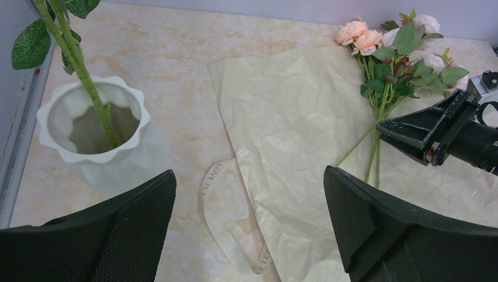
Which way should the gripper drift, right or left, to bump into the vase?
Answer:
left
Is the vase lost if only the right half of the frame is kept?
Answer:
yes
